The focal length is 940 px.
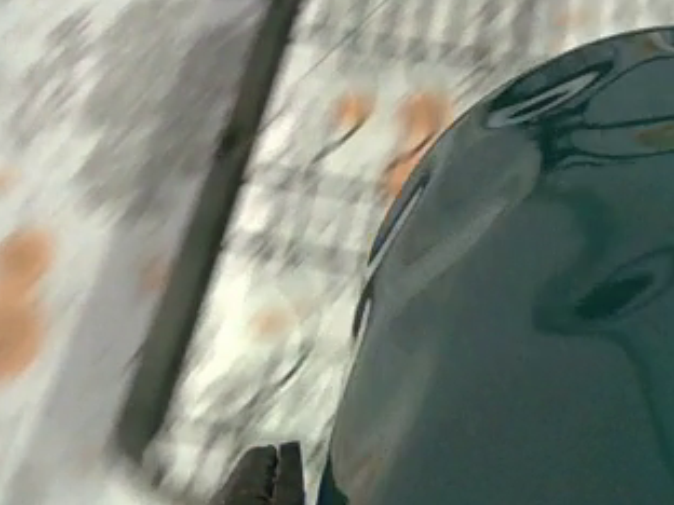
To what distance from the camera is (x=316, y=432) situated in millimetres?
423

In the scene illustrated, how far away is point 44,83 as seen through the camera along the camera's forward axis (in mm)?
518

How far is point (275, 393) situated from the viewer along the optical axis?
0.43m

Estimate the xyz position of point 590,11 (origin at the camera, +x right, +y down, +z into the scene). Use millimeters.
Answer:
(144, -137, 523)

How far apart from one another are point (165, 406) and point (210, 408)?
29 mm

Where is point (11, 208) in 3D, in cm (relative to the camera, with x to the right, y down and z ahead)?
(-16.9, -2.3, 48.2)

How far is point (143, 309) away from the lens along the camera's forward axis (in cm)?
45.5

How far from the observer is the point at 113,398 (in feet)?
1.43

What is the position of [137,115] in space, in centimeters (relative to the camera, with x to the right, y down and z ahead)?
(-10.9, -7.5, 50.5)

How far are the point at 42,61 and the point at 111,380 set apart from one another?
200 millimetres

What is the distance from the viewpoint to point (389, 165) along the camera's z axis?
1.586 feet

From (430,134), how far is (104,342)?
0.20 metres

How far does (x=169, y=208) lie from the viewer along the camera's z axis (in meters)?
0.48

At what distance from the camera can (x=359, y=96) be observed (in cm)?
50.4

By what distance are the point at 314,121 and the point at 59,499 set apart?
0.733ft

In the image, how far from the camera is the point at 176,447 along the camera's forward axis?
1.391ft

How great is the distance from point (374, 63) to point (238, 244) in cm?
13.1
